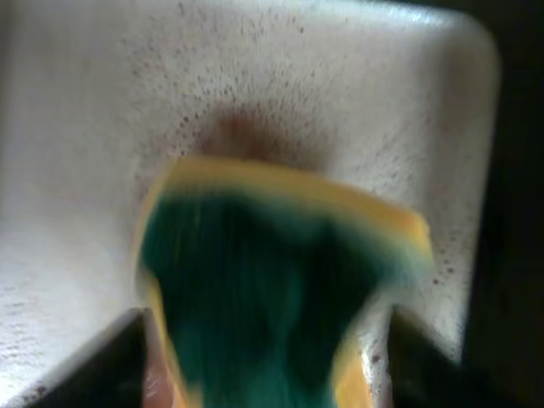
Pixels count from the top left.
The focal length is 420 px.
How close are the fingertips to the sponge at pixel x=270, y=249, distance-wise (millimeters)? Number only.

18

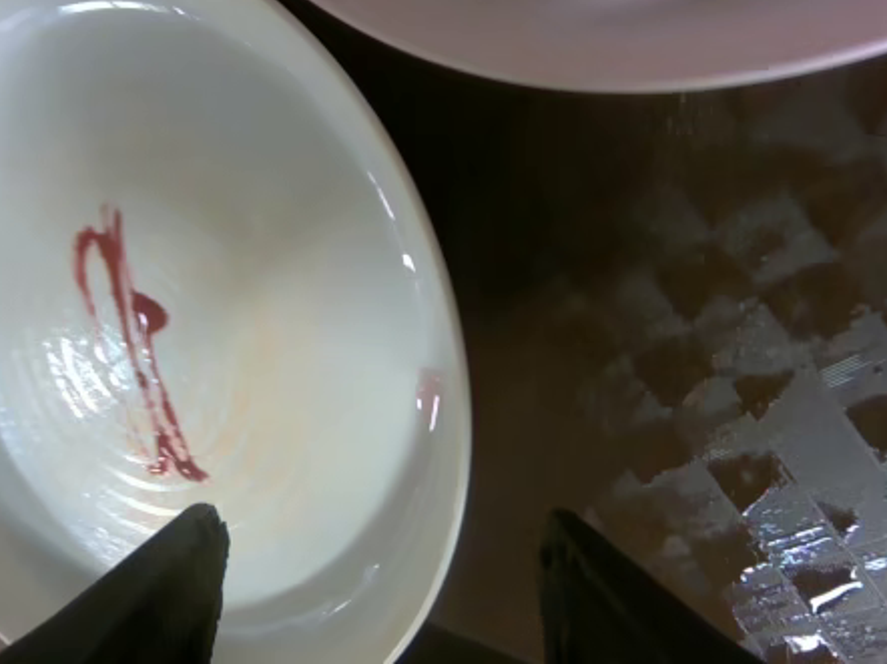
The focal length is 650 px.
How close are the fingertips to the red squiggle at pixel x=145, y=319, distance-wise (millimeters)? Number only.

90

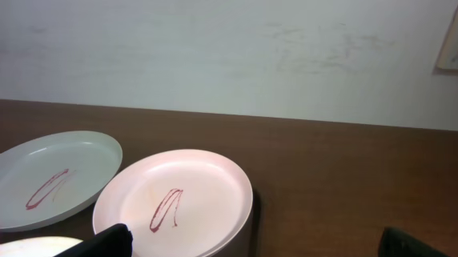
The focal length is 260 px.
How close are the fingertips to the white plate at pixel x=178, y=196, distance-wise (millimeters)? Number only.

271

